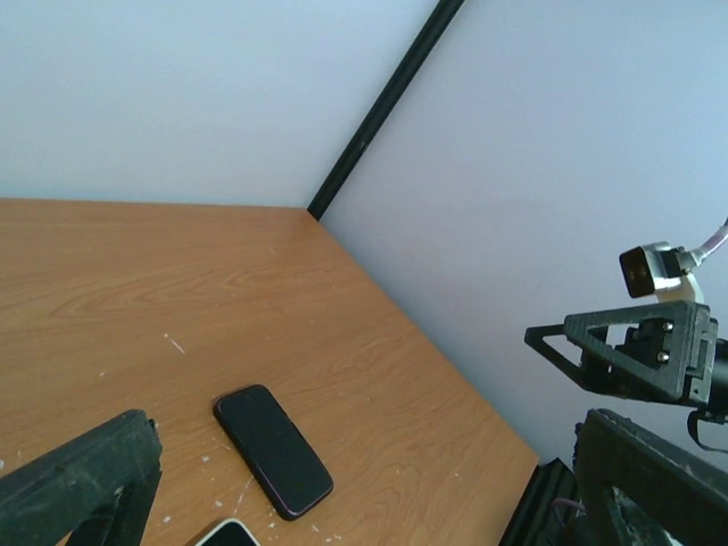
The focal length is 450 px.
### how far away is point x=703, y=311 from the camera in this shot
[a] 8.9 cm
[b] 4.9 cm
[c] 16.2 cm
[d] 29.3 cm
d

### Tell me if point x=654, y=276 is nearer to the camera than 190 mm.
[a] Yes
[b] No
b

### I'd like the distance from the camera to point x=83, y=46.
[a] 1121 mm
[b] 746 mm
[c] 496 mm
c

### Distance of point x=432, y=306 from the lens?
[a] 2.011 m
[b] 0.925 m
b

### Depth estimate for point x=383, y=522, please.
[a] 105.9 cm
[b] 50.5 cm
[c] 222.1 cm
b

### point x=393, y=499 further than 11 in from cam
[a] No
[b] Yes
b

